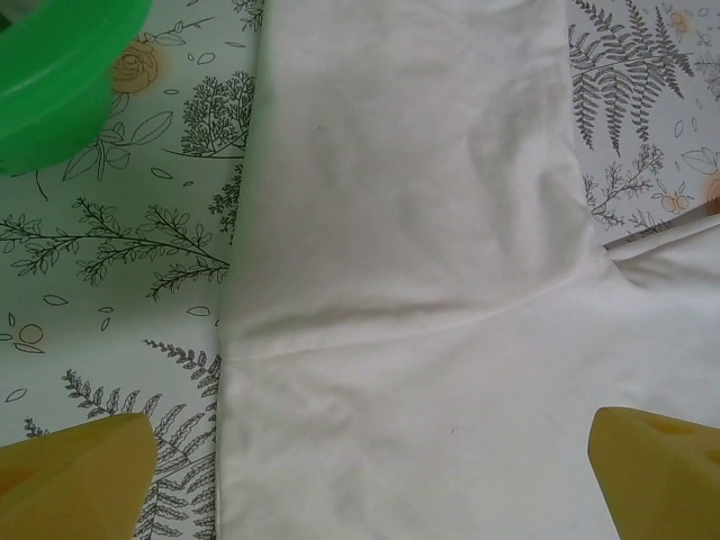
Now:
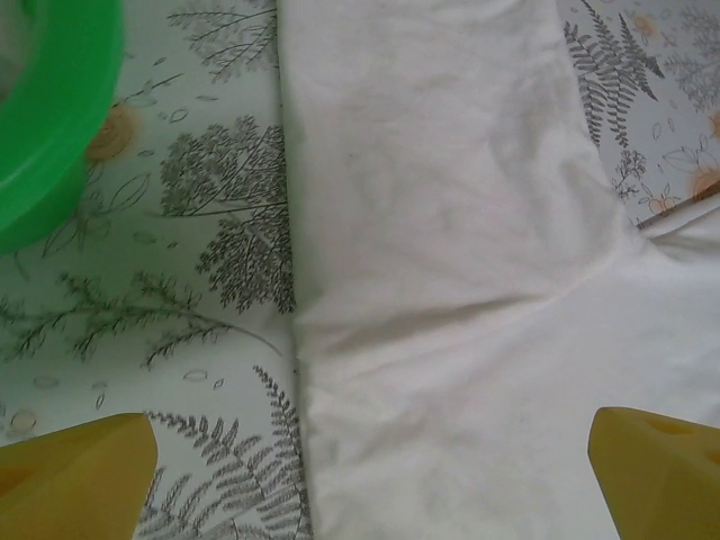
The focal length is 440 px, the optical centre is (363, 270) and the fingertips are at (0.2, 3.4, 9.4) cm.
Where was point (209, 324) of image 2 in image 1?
[217, 264]
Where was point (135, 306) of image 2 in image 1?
[147, 238]
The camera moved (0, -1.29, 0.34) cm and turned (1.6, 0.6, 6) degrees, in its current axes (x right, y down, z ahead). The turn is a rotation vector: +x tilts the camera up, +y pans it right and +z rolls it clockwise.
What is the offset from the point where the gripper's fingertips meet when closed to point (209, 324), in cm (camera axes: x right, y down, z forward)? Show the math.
Match in image 1: (217, 264)
Lens distortion: small
Corrected for the turn = (217, 264) rotated by (-1.6, -0.6, -6) degrees = (213, 292)
Shift in y = 292 - 324 = -32 px
Pixels from centre = 292 - 270 = 22 px
Depth = (focal length * move down - pixels from centre * move ahead) / shift = (440 * (-1.29) - 22 * 0.34) / (-32) = (-567.6 - 7.48) / (-32) = -575.08 / (-32) = 18.0 cm
Right of the camera = (x - centre x) * depth / focal length = (209 - 363) * 18.0 / 440 = -6.3 cm
Down from the camera = (y - centre y) * depth / focal length = (324 - 270) * 18.0 / 440 = 2.2 cm
From the fingertips = (right, down, depth) - fingertips = (-6.3, 2.2, 18.0) - (0.2, 3.4, 9.4) = (-6.5, -1.2, 8.6) cm
Would closing now pinch that exact spot? no
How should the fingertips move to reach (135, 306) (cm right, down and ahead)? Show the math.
Match in image 1: (147, 238)
Lens distortion: small
Corrected for the turn = (147, 238) rotated by (-1.6, -0.6, -6) degrees = (140, 273)
Shift in y = 273 - 306 = -33 px
Pixels from centre = 273 - 270 = 3 px
Depth = (focal length * move down - pixels from centre * move ahead) / shift = (440 * (-1.29) - 3 * 0.34) / (-33) = (-567.6 - 1.02) / (-33) = -568.62 / (-33) = 17.2 cm
Right of the camera = (x - centre x) * depth / focal length = (135 - 363) * 17.2 / 440 = -8.9 cm
Down from the camera = (y - centre y) * depth / focal length = (306 - 270) * 17.2 / 440 = 1.4 cm
From the fingertips = (right, down, depth) - fingertips = (-8.9, 1.4, 17.2) - (0.2, 3.4, 9.4) = (-9.1, -2.0, 7.8) cm
Would closing now pinch that exact spot? no
